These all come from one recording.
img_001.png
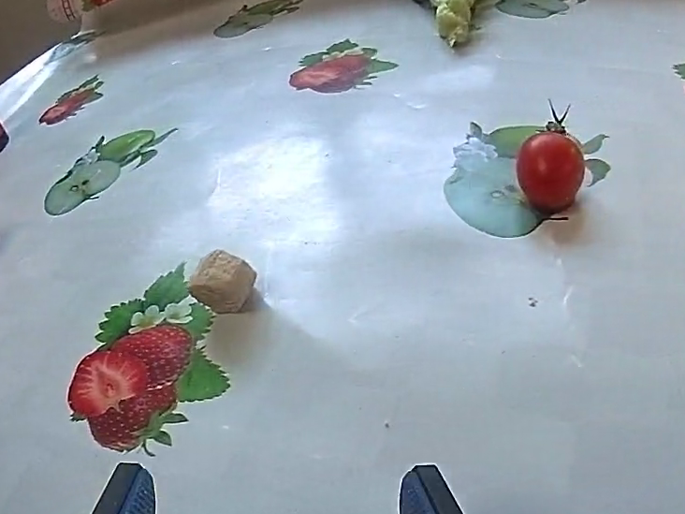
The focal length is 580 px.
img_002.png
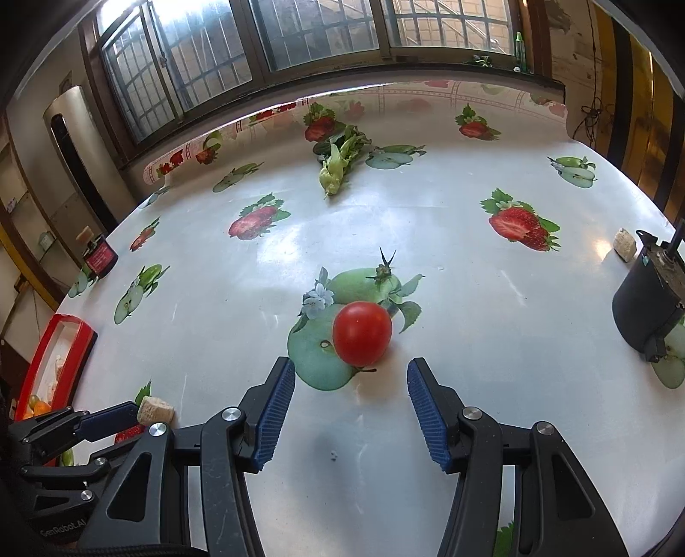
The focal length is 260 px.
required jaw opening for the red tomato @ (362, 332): 3.0 centimeters
